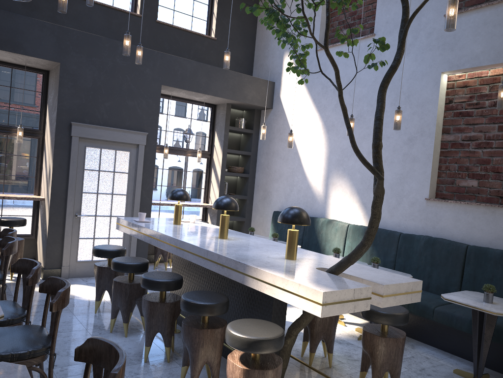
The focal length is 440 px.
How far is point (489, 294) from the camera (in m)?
3.816
